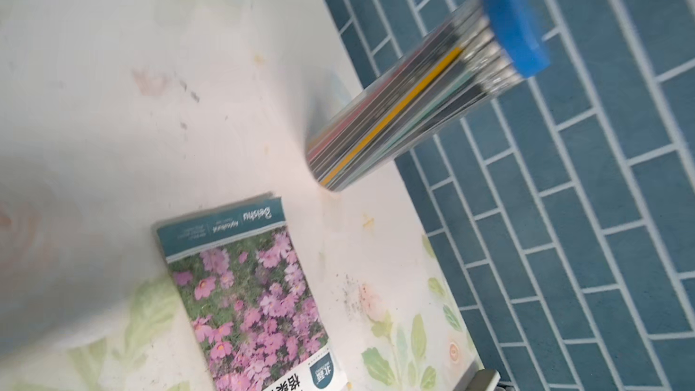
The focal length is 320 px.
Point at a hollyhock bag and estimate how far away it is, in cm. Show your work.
Pixel: (229, 249)
Edge pixels: (201, 350), (316, 307)
Size in the image = sqrt((316 - 201)**2 + (350 - 307)**2) = 123 px
True size ~ 10.2 cm
Depth = focal length * true size / size in the image = 320 * 10.2 / 123 = 26.5 cm
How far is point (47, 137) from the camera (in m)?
0.196
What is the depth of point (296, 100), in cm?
35.5
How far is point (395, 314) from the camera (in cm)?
36.6
